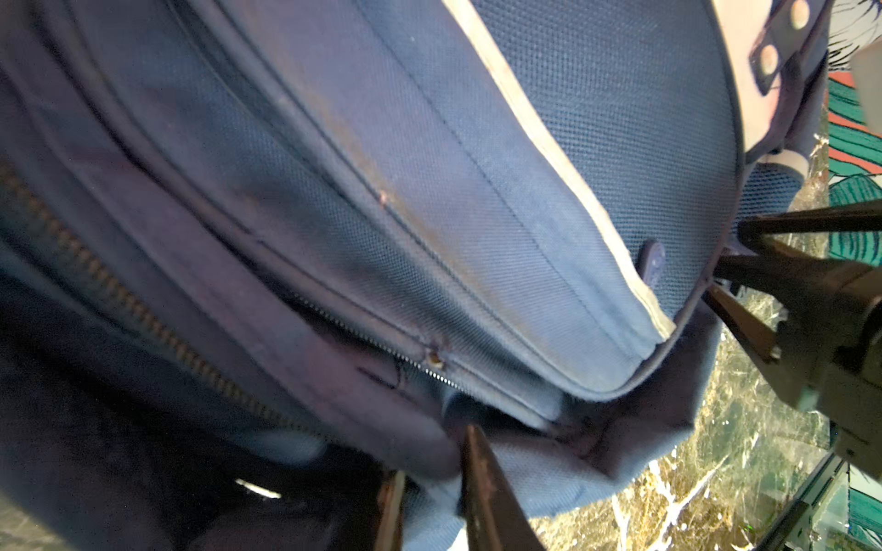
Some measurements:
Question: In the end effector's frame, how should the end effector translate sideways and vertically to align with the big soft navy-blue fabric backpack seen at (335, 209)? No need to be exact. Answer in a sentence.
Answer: The gripper should go 2 cm left and 7 cm up.

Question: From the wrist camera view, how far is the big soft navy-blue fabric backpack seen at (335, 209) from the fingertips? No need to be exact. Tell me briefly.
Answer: Close to 7 cm.

